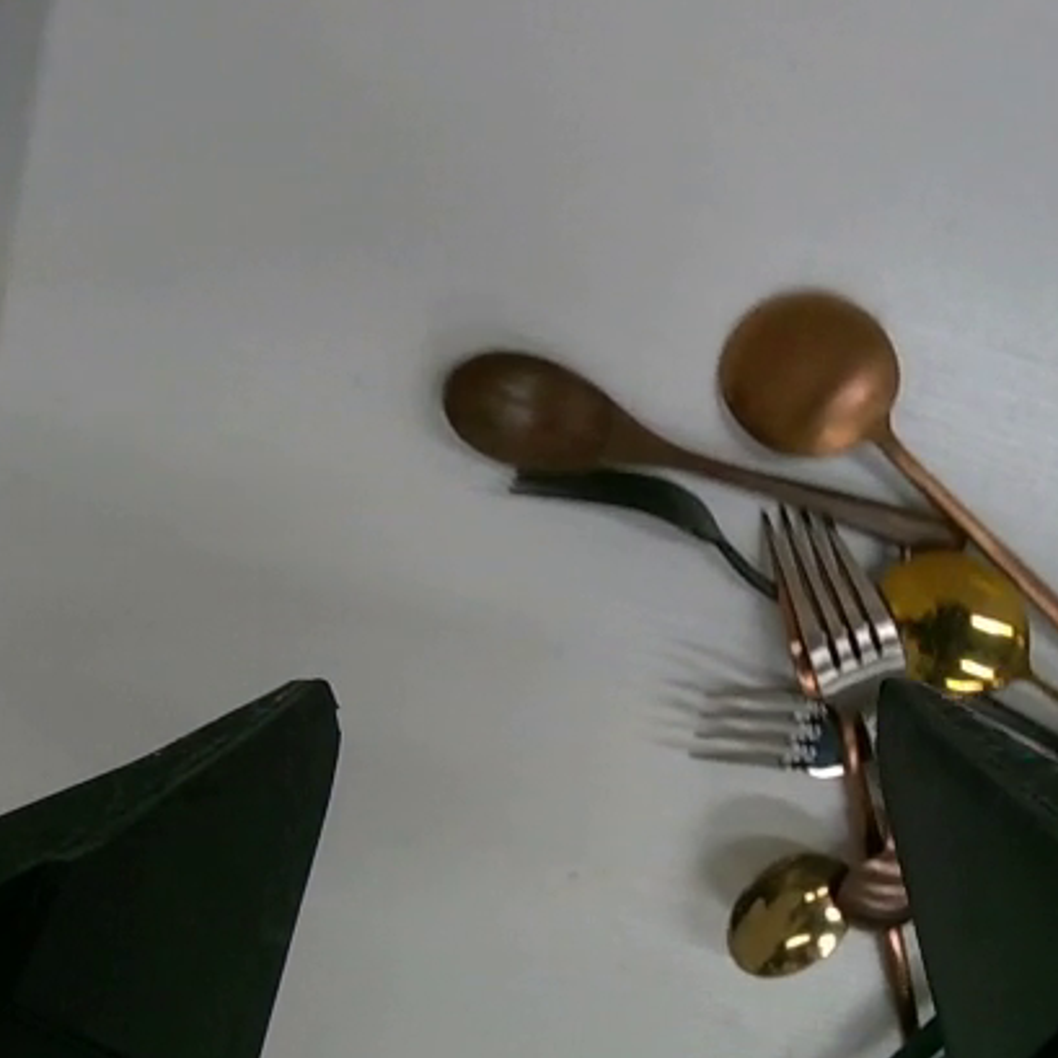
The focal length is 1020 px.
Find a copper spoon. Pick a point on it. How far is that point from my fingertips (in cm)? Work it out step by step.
Where the fingertips would meet: pixel (598, 701), depth ≈ 14.9 cm
Copper spoon: pixel (518, 407), depth ≈ 28.2 cm
Ahead = object depth − fingertip depth = 28.2 − 14.9 = 13.3 cm
Right of the fingertips ≈ -2.8 cm
Down from the fingertips ≈ -6.7 cm
Distance = √(ahead² + right² + down²) = √(13.3² + (-2.8)² + (-6.7)²) = 15.2 cm
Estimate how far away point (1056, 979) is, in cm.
8.5
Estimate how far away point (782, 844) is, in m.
0.322
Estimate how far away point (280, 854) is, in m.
0.127
